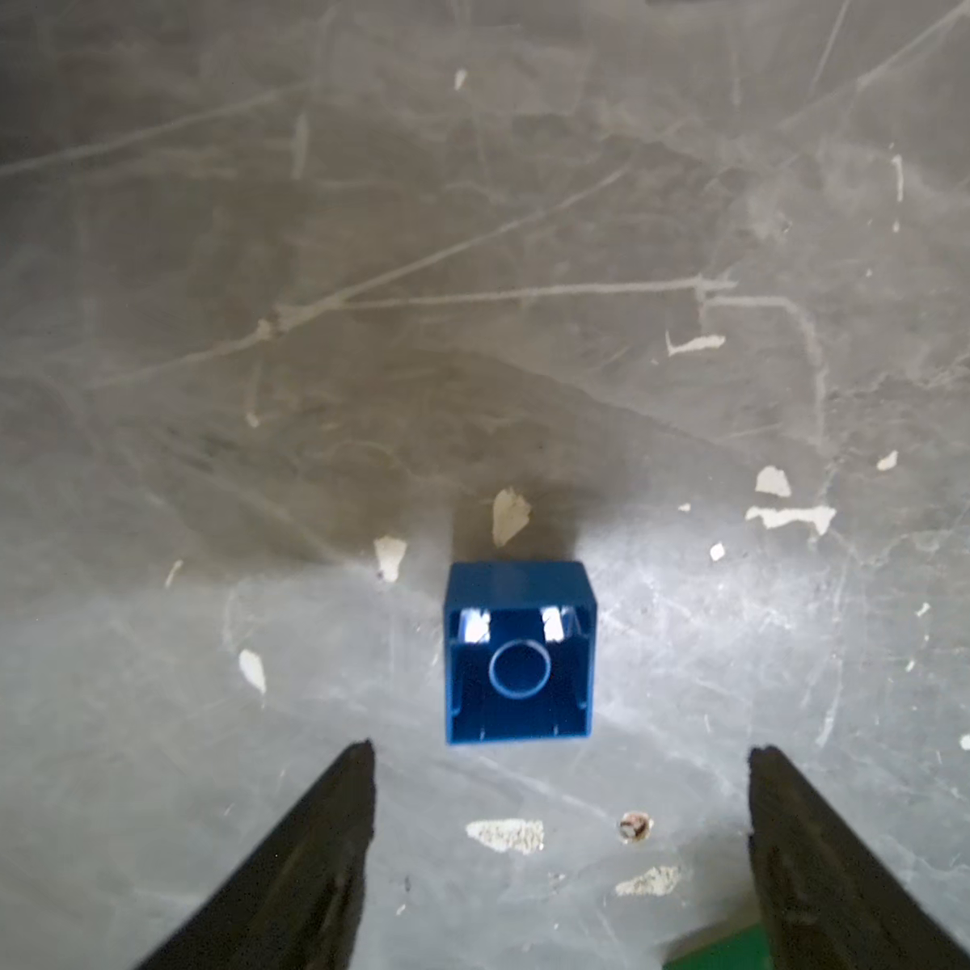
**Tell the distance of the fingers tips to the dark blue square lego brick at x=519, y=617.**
~2.9 cm

